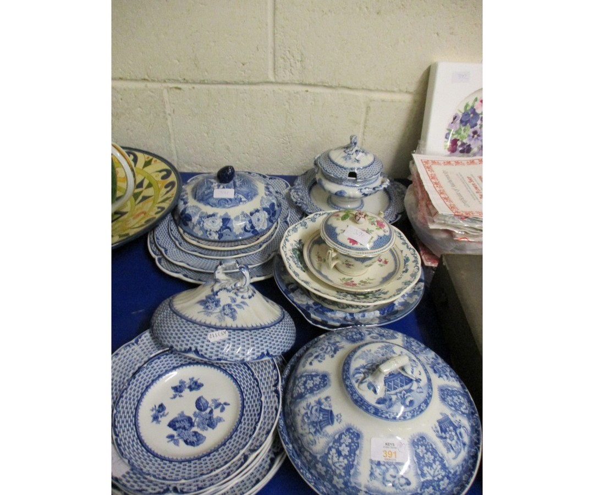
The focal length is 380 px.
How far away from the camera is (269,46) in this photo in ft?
3.29

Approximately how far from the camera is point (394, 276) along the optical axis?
2.73 ft

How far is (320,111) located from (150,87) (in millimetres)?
482

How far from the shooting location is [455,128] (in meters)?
1.14

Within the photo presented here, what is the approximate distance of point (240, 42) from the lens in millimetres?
996

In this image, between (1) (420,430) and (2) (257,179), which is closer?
(1) (420,430)

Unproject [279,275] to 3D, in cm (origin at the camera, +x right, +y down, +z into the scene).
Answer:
(-4, 6, 87)

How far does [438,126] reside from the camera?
1.11 metres

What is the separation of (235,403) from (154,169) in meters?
0.71

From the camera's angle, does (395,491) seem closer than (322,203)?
Yes

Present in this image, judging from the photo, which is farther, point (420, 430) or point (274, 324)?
point (274, 324)

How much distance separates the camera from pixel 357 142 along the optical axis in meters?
1.09

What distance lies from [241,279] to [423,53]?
0.79 metres

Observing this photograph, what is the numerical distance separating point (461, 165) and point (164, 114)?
2.86 ft

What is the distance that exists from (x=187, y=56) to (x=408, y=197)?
2.33ft

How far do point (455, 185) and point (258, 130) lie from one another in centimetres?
59

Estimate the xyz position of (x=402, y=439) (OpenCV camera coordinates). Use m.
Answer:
(0.15, 0.28, 0.55)

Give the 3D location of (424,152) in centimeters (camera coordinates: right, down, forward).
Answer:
(38, -29, 115)

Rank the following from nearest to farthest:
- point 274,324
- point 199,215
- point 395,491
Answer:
1. point 395,491
2. point 274,324
3. point 199,215

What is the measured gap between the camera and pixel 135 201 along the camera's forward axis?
3.31 feet

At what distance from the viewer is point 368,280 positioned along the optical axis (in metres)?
0.84

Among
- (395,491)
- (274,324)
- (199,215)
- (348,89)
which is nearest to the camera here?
(395,491)

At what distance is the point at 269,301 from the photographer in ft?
2.52
